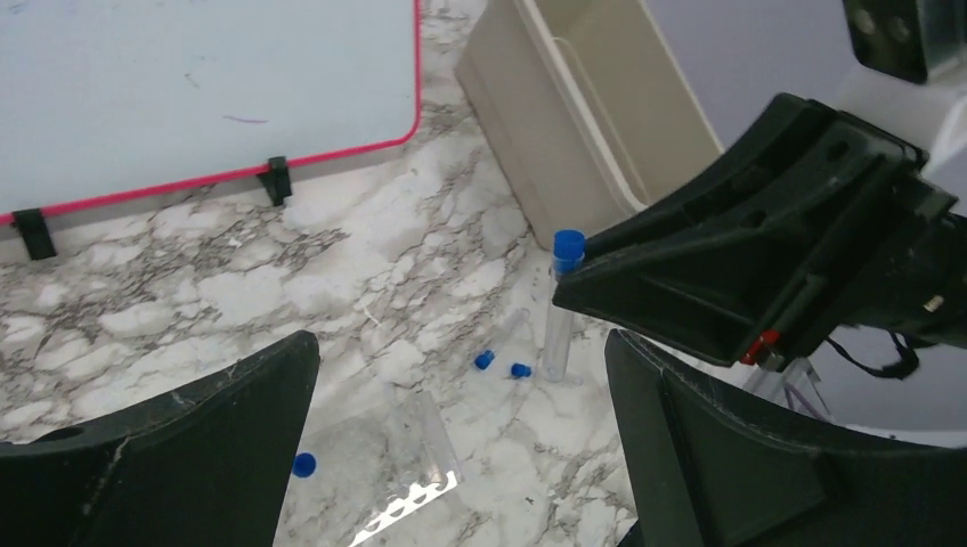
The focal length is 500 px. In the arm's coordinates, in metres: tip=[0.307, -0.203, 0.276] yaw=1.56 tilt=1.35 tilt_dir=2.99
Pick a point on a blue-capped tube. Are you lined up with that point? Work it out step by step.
Blue-capped tube: pixel (569, 238)
Going straight down, the gripper lands at: (283, 439)
Error right in the image ≈ 0.055 m
Error up in the image ≈ 0.057 m
Image right, in the arm's axes = (cos(yaw), sin(yaw)) = (cos(1.56), sin(1.56)) = (0.011, 1.000)
Image up, in the arm's axes = (-sin(yaw), cos(yaw)) = (-1.000, 0.011)
Move = error right × image right + error up × image up = 0.055 × (0.011, 1.000) + 0.057 × (-1.000, 0.011) = (-0.056, 0.056) m
Target = tip + move = (0.307, -0.203) + (-0.056, 0.056) = (0.251, -0.147) m
Distance to move = √((-0.056)² + 0.056²) = 0.079 m
Lined up (within 0.02 m)? 0.079 ≥ 0.02, so no
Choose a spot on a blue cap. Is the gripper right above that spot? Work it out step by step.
Blue cap: pixel (485, 358)
Going straight down, the gripper lands at: (283, 439)
Error right in the image ≈ 0.162 m
Error up in the image ≈ 0.081 m
Image right, in the arm's axes = (cos(yaw), sin(yaw)) = (cos(1.56), sin(1.56)) = (0.011, 1.000)
Image up, in the arm's axes = (-sin(yaw), cos(yaw)) = (-1.000, 0.011)
Move = error right × image right + error up × image up = 0.162 × (0.011, 1.000) + 0.081 × (-1.000, 0.011) = (-0.079, 0.163) m
Target = tip + move = (0.307, -0.203) + (-0.079, 0.163) = (0.228, -0.040) m
Distance to move = √((-0.079)² + 0.163²) = 0.181 m
Lined up (within 0.02 m)? 0.181 ≥ 0.02, so no
